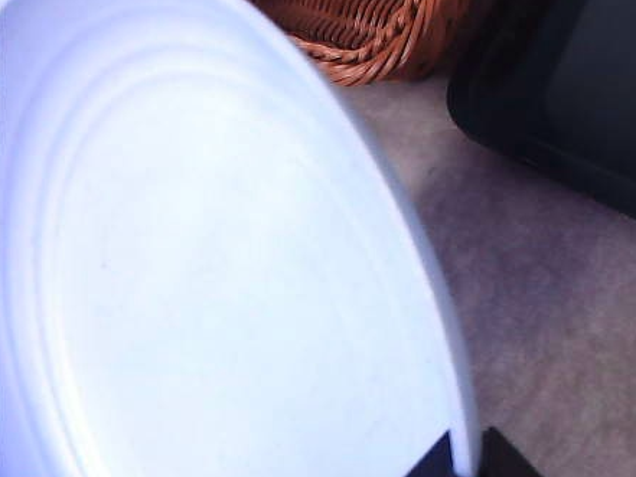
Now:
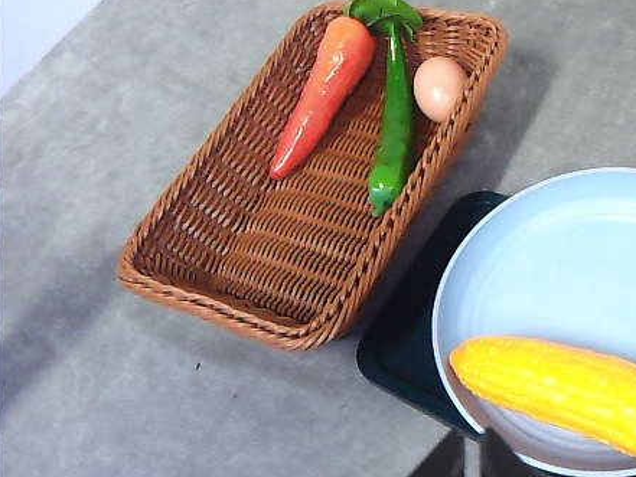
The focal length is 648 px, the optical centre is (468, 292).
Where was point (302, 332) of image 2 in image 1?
[361, 55]
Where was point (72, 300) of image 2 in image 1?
hidden
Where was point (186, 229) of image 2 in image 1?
out of view
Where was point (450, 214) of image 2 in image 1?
out of view
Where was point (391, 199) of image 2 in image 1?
out of view
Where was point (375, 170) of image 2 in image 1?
out of view
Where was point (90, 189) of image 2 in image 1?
out of view
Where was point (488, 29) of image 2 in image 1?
out of view
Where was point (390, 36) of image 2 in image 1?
out of view
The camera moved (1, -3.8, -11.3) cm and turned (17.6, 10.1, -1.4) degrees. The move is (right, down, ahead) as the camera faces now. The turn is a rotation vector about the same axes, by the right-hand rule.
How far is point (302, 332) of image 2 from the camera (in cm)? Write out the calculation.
In image 1: (361, 55)
Lens distortion: small
Corrected for the turn = (361, 55) rotated by (-17.6, -10.1, 1.4) degrees = (252, 255)
Parallax in y = 255 - 332 = -77 px
Pixels from centre = 255 - 292 = -37 px
Depth = (focal length × move down - pixels from centre × move ahead) / parallax = (648 × (-3.8) - (-37) × (-11.3)) / (-77) = (-2462.4 - 418.1) / (-77) = -2880.5 / (-77) = 37.4 cm
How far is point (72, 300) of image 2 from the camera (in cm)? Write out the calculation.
In image 1: hidden, so can't triangulate
Estimated depth ≈ 53.2 cm
